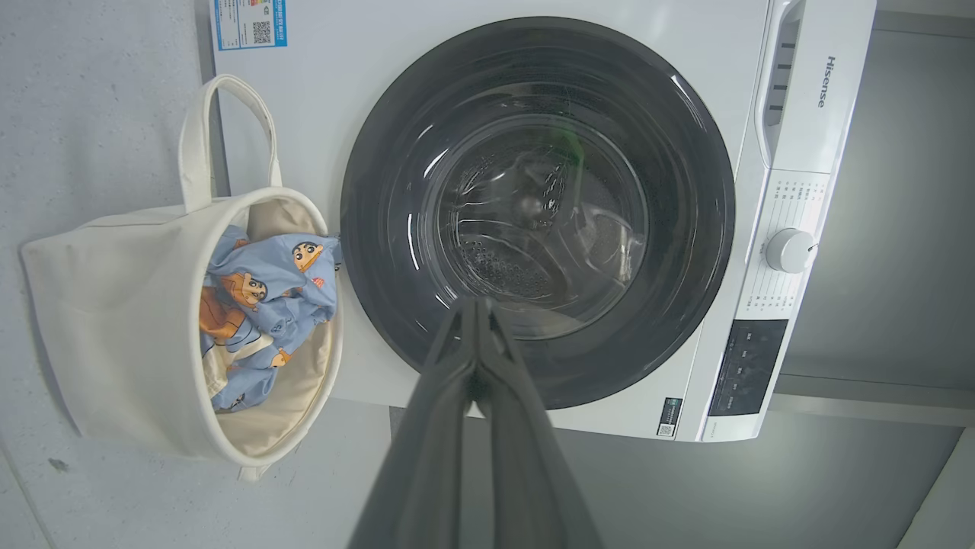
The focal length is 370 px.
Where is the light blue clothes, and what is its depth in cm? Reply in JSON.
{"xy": [266, 297], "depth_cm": 42.4}
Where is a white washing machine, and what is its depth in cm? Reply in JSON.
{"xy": [320, 100], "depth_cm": 52.2}
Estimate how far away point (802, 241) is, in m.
0.523
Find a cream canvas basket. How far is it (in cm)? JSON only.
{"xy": [107, 320], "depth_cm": 34.8}
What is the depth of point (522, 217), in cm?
56.3
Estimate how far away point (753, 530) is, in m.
1.350
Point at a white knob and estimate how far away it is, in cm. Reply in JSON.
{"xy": [788, 250], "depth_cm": 52.6}
